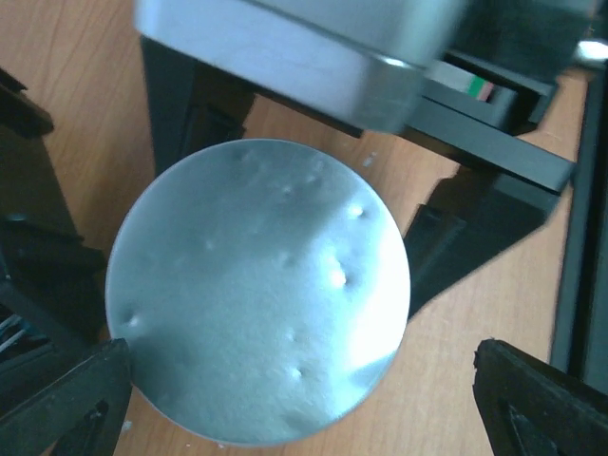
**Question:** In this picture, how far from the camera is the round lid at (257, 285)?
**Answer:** 10 centimetres

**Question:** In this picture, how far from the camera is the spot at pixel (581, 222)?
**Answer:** 21 centimetres

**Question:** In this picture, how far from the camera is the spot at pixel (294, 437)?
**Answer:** 9 centimetres

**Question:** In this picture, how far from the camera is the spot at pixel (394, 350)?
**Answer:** 10 centimetres

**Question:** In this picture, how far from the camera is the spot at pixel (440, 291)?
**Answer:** 12 centimetres

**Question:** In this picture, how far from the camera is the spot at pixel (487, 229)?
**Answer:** 11 centimetres

